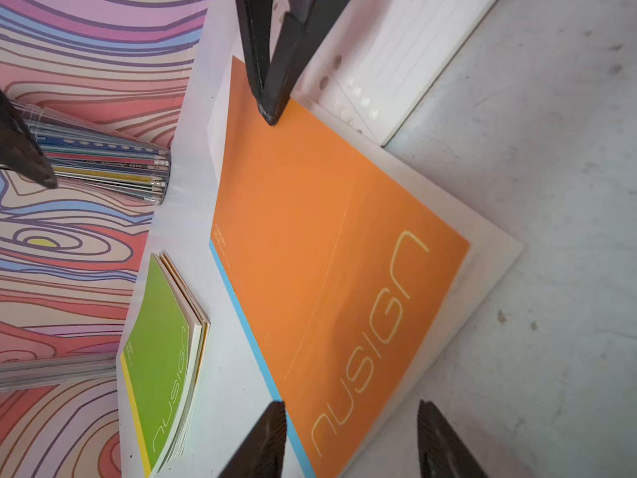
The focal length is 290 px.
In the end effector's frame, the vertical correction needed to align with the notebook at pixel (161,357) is 0.14 metres down.
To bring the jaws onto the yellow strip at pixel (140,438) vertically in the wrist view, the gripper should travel 0.21 metres down.
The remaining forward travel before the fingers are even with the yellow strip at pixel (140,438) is 0.13 metres.
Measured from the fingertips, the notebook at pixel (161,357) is 0.30 metres away.
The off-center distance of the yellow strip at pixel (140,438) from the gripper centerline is 0.22 metres left.
